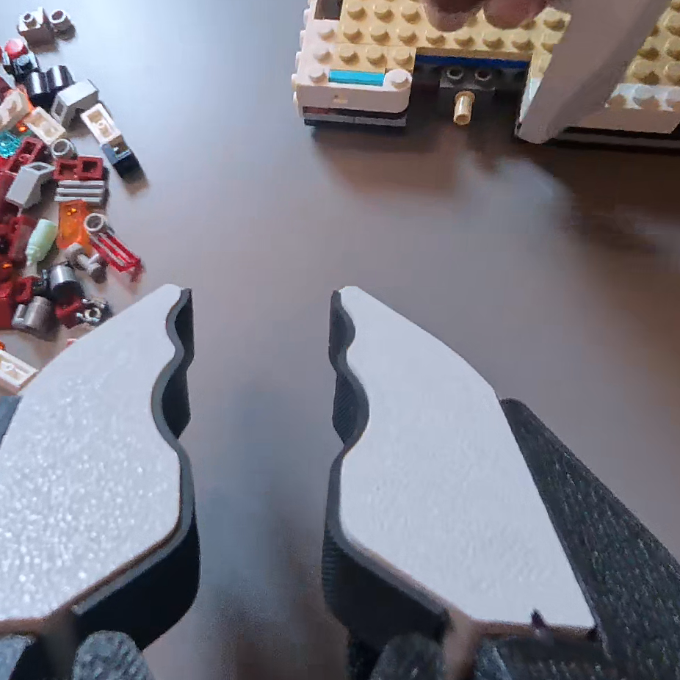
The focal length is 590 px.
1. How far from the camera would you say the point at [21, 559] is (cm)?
Approx. 6.4 centimetres
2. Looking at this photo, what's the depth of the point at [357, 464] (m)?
Approx. 0.083 metres
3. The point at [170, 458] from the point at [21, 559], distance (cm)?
Approx. 2.2 centimetres
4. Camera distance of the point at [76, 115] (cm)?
Approx. 20.0 centimetres
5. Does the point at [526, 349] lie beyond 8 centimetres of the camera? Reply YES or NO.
YES
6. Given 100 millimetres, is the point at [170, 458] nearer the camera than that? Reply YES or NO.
YES
